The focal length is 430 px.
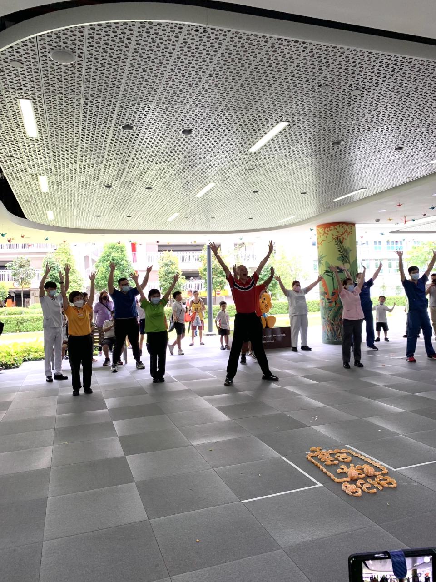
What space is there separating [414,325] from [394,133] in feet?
13.7

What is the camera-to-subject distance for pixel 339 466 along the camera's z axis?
3.76 m

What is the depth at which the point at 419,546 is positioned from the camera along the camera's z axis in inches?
101

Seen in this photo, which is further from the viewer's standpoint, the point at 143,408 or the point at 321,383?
the point at 321,383

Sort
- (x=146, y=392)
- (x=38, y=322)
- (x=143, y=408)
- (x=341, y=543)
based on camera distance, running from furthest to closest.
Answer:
(x=38, y=322), (x=146, y=392), (x=143, y=408), (x=341, y=543)

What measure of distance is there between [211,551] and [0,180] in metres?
8.55

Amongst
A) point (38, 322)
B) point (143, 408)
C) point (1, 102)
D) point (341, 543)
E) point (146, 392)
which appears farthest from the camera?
point (38, 322)

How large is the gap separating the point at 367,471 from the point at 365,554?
2.31m

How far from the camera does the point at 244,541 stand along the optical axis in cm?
268

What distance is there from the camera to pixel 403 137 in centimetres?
635

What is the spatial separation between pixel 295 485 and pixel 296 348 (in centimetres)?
761

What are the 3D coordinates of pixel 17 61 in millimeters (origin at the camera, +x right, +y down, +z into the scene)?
(-1788, -2039, 3852)

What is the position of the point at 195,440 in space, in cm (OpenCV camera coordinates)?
(-24, 157, 455)

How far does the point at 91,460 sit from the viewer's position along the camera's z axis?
4.14 metres

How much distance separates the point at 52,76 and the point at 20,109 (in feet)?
3.19

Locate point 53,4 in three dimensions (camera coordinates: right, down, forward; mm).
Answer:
(-1337, -2326, 3516)

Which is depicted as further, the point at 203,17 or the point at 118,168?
the point at 118,168

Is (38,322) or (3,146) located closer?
(3,146)

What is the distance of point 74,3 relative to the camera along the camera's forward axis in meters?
3.50

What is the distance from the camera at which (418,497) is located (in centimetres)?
318

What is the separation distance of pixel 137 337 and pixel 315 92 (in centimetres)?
591

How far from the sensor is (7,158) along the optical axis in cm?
654

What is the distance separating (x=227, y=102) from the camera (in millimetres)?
4891
